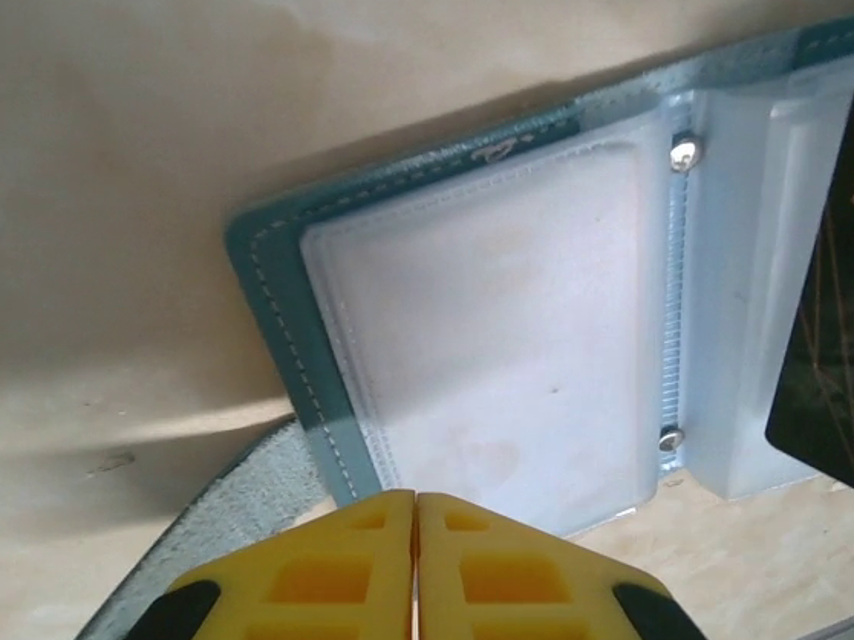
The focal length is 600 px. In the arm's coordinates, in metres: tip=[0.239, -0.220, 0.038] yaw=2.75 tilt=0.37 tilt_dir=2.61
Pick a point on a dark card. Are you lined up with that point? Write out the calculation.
Dark card: at (842, 409)
Spot straight below the gripper: (377, 436)
Error right in the picture ≈ 0.075 m
Error up in the picture ≈ 0.008 m
Picture right, in the arm's axes = (cos(yaw), sin(yaw)) = (cos(2.75), sin(2.75)) = (-0.924, 0.382)
Picture up, in the arm's axes = (-sin(yaw), cos(yaw)) = (-0.382, -0.924)
Move = error right · picture right + error up · picture up = 0.075 · (-0.924, 0.382) + 0.008 · (-0.382, -0.924) = (-0.072, 0.021) m
Goal = tip + move = (0.239, -0.220) + (-0.072, 0.021) = (0.167, -0.199) m
Distance to move = √((-0.072)² + 0.021²) = 0.075 m
Lined up (within 0.02 m)? 0.075 ≥ 0.02, so no
